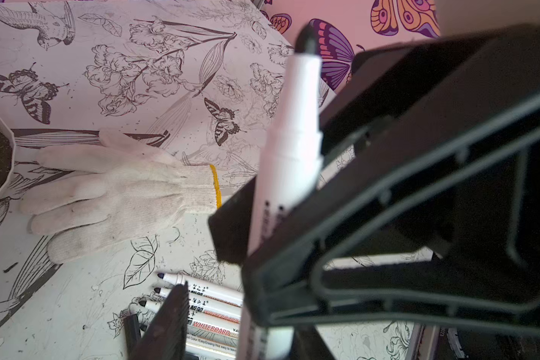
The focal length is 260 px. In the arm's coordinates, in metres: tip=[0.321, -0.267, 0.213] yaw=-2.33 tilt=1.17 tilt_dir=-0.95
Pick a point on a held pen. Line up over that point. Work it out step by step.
Held pen: pixel (295, 108)
Spot straight below the gripper: (233, 298)
Error right in the image ≈ -0.016 m (as if seen from straight overhead; perspective puts the point's pixel right of the landing spot)
Error up in the image ≈ 0.021 m
Image right, in the arm's axes = (cos(yaw), sin(yaw)) = (cos(-2.33), sin(-2.33)) = (-0.688, -0.725)
Image up, in the arm's axes = (-sin(yaw), cos(yaw)) = (0.725, -0.688)
Move = error right · image right + error up · image up = -0.016 · (-0.688, -0.725) + 0.021 · (0.725, -0.688) = (0.026, -0.003) m
Target = tip + move = (0.321, -0.267) + (0.026, -0.003) = (0.347, -0.270) m
Distance to move = √(0.026² + (-0.003)²) = 0.026 m
Already lined up (within 0.02 m)? 0.026 ≥ 0.02, so no
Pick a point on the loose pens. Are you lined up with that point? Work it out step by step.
Loose pens: pixel (212, 305)
Spot straight below the gripper: (233, 298)
Error right in the image ≈ 0.059 m (as if seen from straight overhead; perspective puts the point's pixel left of the landing spot)
Error up in the image ≈ 0.029 m (as if seen from straight overhead; perspective puts the point's pixel below the landing spot)
Image right, in the arm's axes = (cos(yaw), sin(yaw)) = (cos(-2.33), sin(-2.33)) = (-0.688, -0.725)
Image up, in the arm's axes = (-sin(yaw), cos(yaw)) = (0.725, -0.688)
Move = error right · image right + error up · image up = 0.059 · (-0.688, -0.725) + 0.029 · (0.725, -0.688) = (-0.020, -0.063) m
Target = tip + move = (0.321, -0.267) + (-0.020, -0.063) = (0.301, -0.330) m
Distance to move = √((-0.020)² + (-0.063)²) = 0.066 m
Lined up (within 0.02 m)? 0.066 ≥ 0.02, so no
